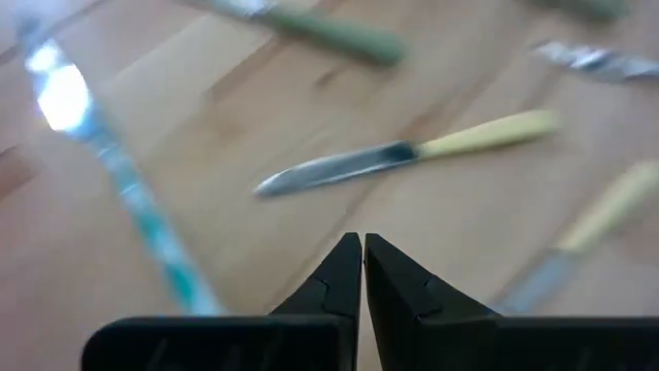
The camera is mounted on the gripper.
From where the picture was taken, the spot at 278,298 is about 7.3 in away.
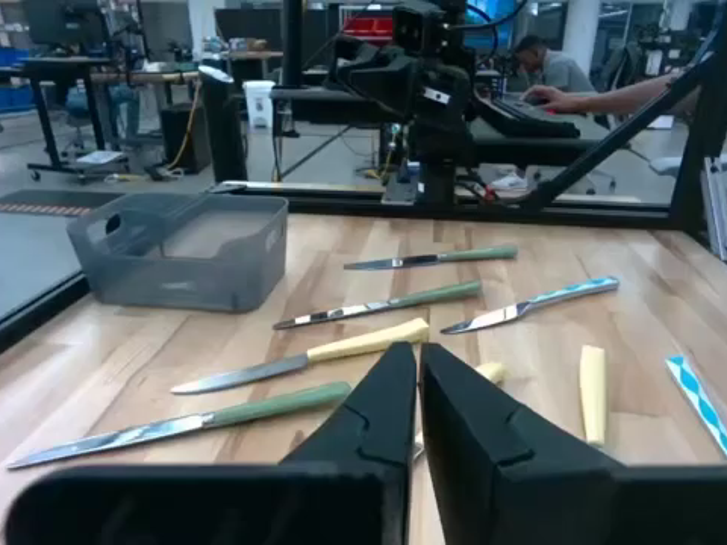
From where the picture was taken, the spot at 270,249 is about 19.5 in away.
